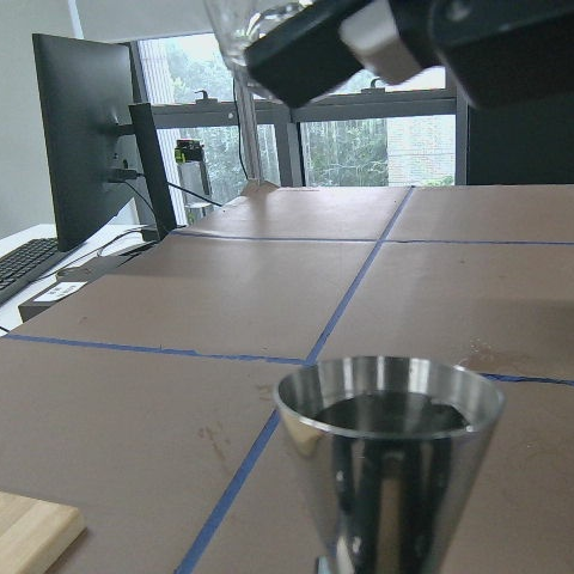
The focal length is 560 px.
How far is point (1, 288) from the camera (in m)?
1.083
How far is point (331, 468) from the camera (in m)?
0.102
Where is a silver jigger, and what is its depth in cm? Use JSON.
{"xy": [379, 493], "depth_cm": 10.1}
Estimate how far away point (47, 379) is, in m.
0.581
